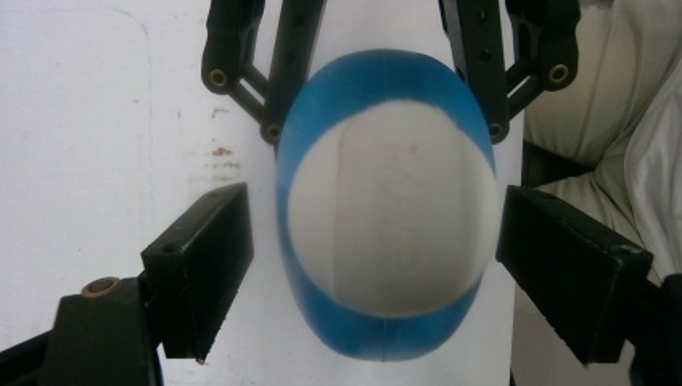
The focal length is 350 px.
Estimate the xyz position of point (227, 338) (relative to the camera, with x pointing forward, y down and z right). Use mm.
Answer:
(295, 123, -96)

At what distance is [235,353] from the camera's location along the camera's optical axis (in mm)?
295

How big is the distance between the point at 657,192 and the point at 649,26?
0.17 m

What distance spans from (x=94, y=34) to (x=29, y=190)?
0.14m

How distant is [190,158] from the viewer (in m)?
0.29

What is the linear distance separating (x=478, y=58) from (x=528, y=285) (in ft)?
0.24

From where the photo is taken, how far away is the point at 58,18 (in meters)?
0.29

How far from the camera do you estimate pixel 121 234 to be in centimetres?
29.7

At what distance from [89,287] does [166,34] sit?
10.43 inches

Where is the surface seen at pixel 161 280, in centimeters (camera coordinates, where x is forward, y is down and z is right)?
(8.4, 2.1, -4.4)

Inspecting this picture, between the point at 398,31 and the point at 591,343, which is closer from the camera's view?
the point at 591,343

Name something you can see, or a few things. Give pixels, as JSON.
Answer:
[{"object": "white cap", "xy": [391, 221]}]

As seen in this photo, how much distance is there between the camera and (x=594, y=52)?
0.37m

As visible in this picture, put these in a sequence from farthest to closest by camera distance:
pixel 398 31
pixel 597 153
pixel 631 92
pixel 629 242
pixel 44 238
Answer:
pixel 597 153
pixel 631 92
pixel 44 238
pixel 398 31
pixel 629 242

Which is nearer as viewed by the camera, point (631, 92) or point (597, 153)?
point (631, 92)

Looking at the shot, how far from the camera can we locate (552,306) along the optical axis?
99 mm

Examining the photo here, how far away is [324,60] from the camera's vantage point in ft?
0.90

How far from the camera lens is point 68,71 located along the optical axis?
291 mm
